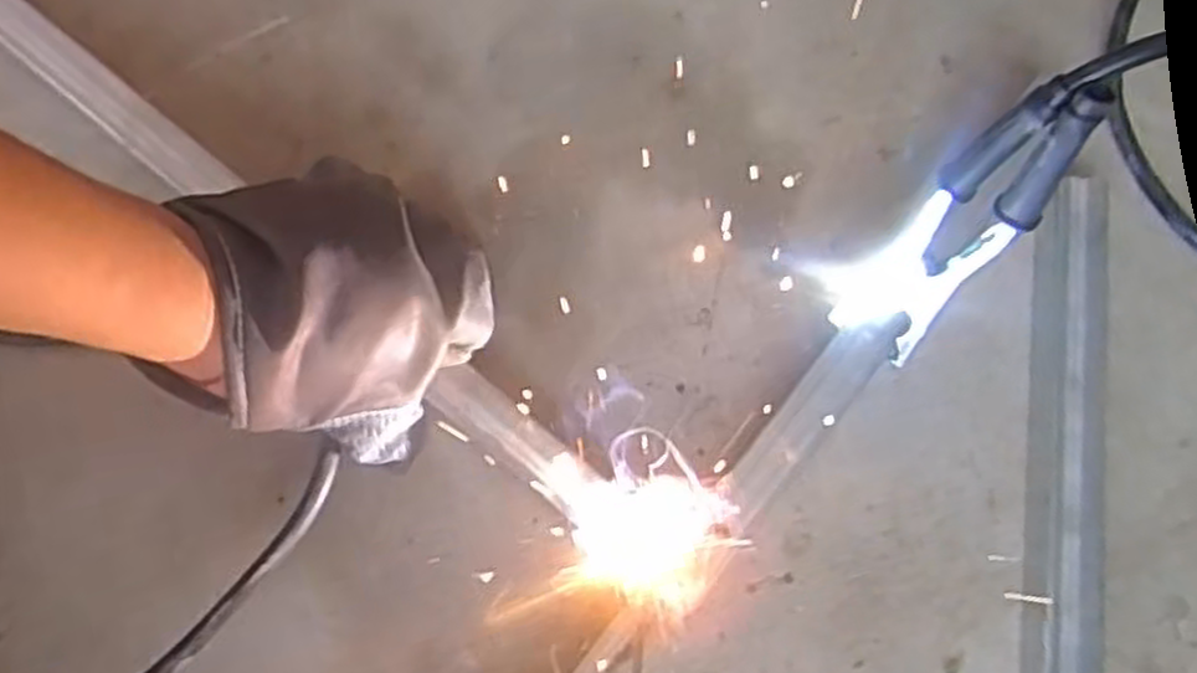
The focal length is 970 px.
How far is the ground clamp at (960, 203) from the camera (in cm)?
39.9
